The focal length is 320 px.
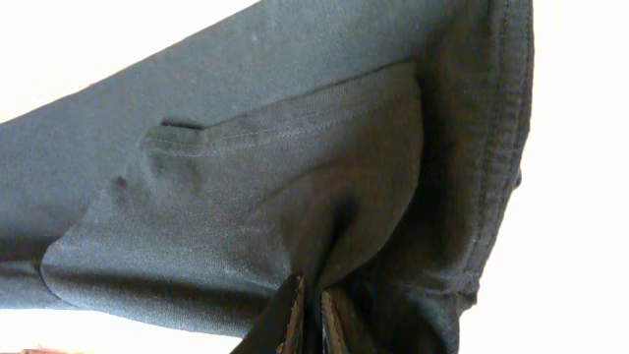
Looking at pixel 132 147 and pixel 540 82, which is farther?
pixel 132 147

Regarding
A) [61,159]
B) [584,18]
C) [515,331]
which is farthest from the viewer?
[515,331]

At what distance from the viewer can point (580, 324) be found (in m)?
0.256

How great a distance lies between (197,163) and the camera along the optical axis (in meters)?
0.212

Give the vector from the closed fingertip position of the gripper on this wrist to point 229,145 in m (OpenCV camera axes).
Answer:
(-0.052, -0.054, 0.109)

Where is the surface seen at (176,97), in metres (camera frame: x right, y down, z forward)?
(-0.089, -0.051, 0.210)

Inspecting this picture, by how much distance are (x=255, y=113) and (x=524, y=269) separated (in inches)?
9.03

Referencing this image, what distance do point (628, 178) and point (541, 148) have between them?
55 millimetres

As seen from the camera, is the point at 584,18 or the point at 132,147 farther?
the point at 132,147

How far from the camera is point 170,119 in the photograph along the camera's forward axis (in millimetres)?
216

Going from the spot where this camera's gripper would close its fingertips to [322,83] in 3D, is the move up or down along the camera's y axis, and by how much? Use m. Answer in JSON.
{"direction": "up", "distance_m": 0.087}

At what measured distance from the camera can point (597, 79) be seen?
170 millimetres

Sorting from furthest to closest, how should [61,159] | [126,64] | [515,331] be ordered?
[515,331] → [61,159] → [126,64]

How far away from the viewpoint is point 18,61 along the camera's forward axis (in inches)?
9.11

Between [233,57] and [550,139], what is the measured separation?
0.197m

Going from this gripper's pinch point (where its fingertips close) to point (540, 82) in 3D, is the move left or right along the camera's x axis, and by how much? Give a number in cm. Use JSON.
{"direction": "right", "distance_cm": 12.7}

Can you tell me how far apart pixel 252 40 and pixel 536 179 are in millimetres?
198

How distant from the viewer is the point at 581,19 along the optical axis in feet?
0.521

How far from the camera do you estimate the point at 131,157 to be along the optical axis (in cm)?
22.9

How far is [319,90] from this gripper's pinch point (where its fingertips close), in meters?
0.121

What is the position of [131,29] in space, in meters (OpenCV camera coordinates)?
(-0.116, -0.094, 0.203)

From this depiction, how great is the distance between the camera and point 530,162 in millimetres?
199

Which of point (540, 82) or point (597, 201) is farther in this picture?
point (597, 201)

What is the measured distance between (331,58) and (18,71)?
0.779 ft

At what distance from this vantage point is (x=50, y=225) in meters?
0.267

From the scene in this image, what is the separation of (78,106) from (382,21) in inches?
8.66

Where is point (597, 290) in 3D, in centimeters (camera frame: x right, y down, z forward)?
(21.4, 8.6, 23.7)
